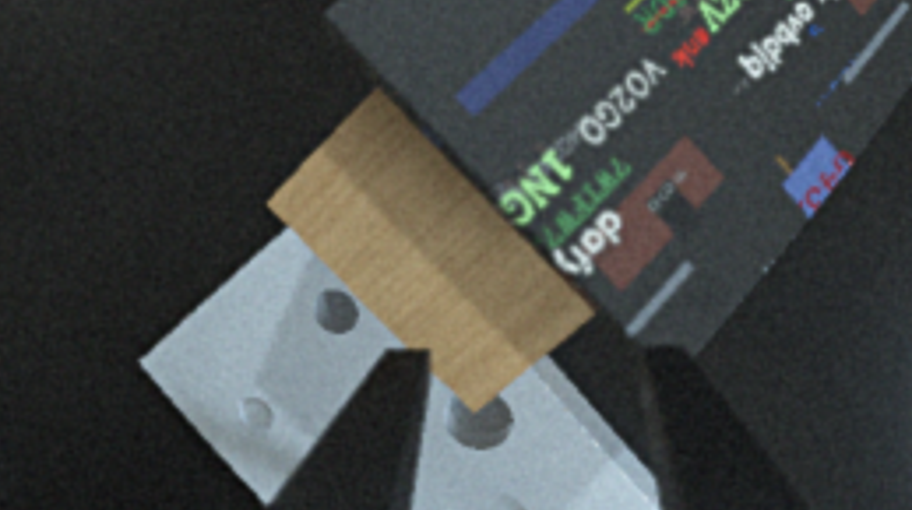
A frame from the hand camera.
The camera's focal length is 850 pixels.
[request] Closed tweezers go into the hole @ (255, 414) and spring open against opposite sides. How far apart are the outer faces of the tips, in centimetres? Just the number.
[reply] 1.2
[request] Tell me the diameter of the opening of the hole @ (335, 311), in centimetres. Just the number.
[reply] 1.4
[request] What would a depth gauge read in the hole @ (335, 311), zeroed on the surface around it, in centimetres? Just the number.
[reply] 1.1
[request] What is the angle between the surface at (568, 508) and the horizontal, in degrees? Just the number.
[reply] 0
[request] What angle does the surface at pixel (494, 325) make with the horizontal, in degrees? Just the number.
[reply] 0
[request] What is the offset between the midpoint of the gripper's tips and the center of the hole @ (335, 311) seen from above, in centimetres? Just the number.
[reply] 7.9
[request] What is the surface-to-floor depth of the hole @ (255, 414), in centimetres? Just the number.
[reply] 0.3
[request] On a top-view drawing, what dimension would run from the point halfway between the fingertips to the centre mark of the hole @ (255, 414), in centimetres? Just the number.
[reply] 12.5
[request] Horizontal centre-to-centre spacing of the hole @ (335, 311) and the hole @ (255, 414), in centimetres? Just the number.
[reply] 4.8
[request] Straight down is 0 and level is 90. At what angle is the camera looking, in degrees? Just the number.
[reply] 20
